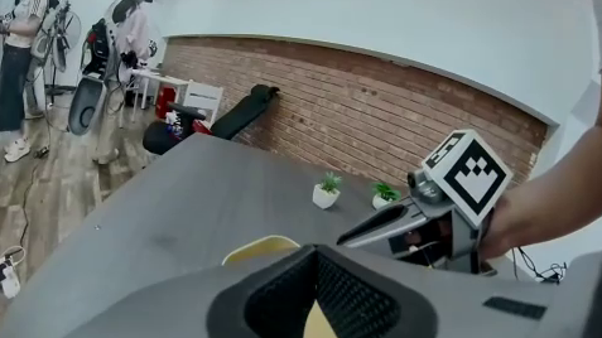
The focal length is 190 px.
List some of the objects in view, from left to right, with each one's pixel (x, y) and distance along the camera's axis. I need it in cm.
black office chair: [158, 139]; 104.9 cm
red bag: [167, 95]; 262.2 cm
white chair: [206, 99]; 171.6 cm
small potted plant: [326, 192]; 46.4 cm
small potted plant: [384, 196]; 55.7 cm

